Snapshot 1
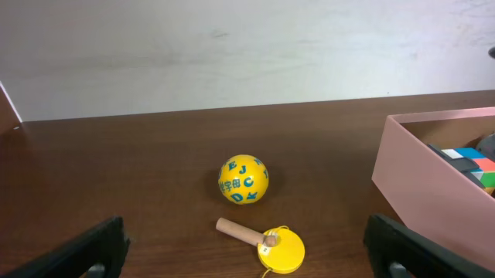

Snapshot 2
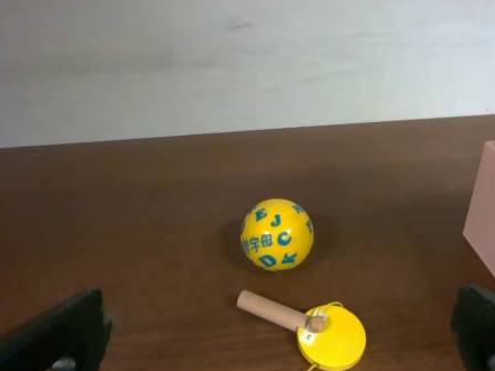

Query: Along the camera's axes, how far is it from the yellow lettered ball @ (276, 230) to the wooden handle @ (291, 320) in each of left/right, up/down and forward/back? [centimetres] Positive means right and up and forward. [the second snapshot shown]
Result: [+1.2, -6.4, -2.7]
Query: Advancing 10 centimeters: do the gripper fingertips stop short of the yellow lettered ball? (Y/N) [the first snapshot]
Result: Y
